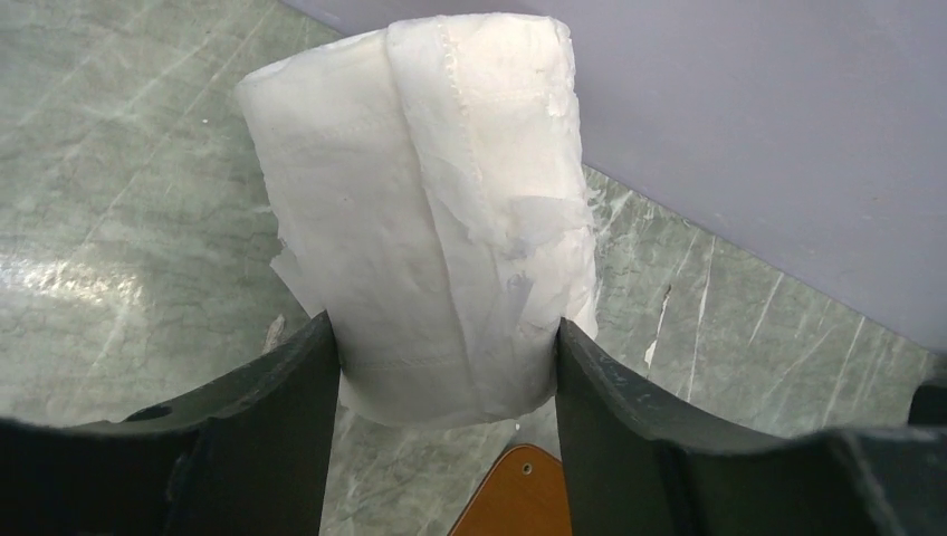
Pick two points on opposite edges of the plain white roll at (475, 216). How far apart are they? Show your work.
Physical span: about 8.2 cm
Edge pixels: (284, 244), (586, 201)
Apparent span = sqrt((586 - 284)^2 + (244 - 201)^2) = 305 px
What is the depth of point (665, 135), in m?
0.22
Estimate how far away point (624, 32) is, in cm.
15.9
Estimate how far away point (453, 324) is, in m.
0.12
